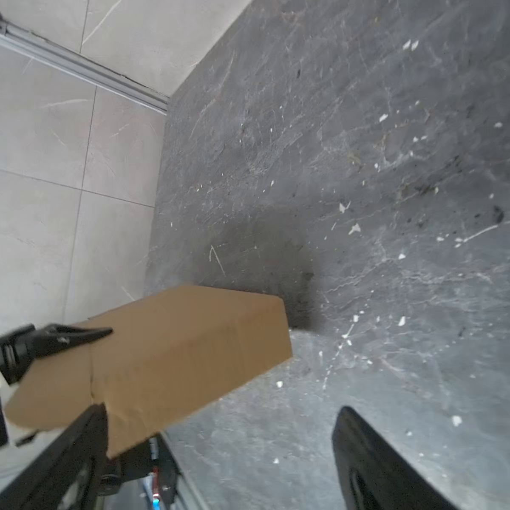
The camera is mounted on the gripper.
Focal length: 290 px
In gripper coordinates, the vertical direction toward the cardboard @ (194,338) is down.
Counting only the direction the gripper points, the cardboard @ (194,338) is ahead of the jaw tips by 10.2cm.
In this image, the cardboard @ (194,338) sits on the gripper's left.
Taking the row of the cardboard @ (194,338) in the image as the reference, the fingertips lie below it.
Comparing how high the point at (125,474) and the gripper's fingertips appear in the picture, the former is lower.
